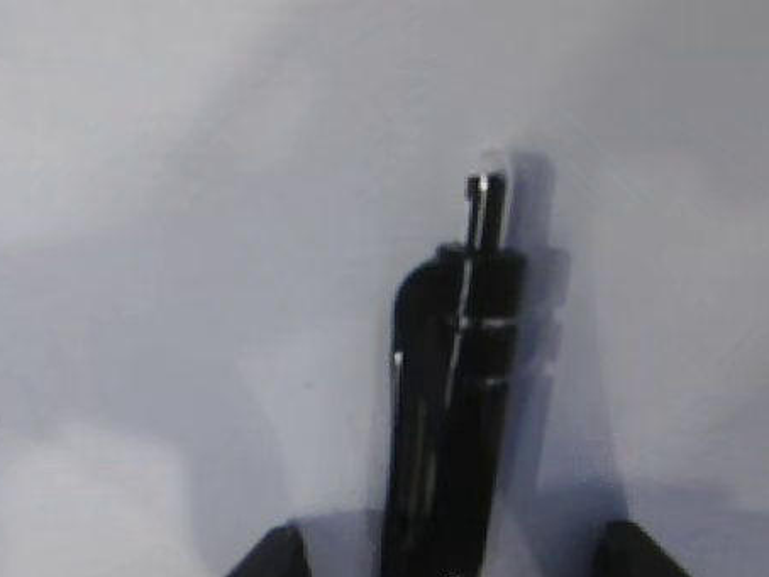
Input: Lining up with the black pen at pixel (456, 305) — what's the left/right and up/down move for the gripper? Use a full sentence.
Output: Along its own axes, the gripper should go toward the black pen by 0.1 cm right and 4.0 cm up.
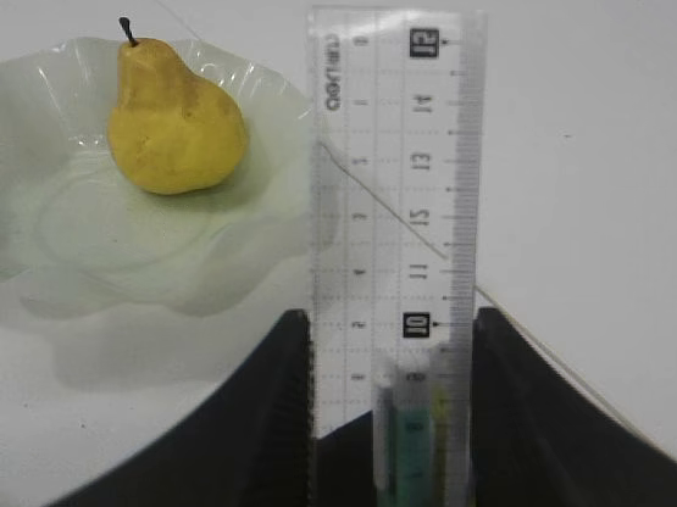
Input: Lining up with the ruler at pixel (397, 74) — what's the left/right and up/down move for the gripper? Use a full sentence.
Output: Along its own axes, the gripper should go toward the ruler by 0.2 cm right and 5.1 cm up.
